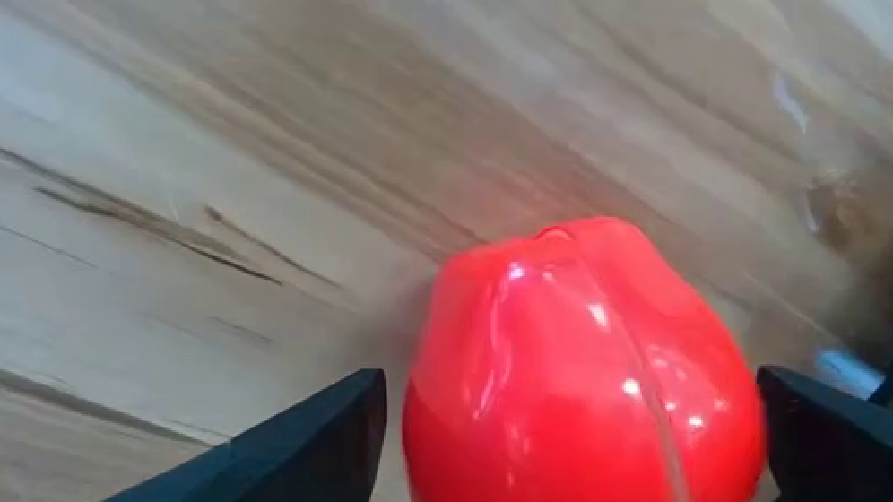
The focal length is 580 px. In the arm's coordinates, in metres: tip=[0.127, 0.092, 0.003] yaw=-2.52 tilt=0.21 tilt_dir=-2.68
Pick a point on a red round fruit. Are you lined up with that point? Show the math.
Red round fruit: pixel (585, 407)
Spot straight below the gripper: (574, 392)
Gap right in the image: about -0.007 m
Gap up in the image: about 0.015 m (measured parallel to the ground, though from here the point appears below the landing spot)
Image right, in the arm's axes = (cos(yaw), sin(yaw)) = (cos(-2.52), sin(-2.52)) = (-0.813, -0.582)
Image up, in the arm's axes = (-sin(yaw), cos(yaw)) = (0.582, -0.813)
Move = gap right * image right + gap up * image up = -0.007 * (-0.813, -0.582) + 0.015 * (0.582, -0.813) = (0.014, -0.008) m
New position = tip + move = (0.127, 0.092) + (0.014, -0.008) = (0.141, 0.084) m
Length of the move = sqrt(0.014^2 + (-0.008)^2) = 0.016 m
Lined up (within 0.02 m)? 0.016 < 0.02, so yes
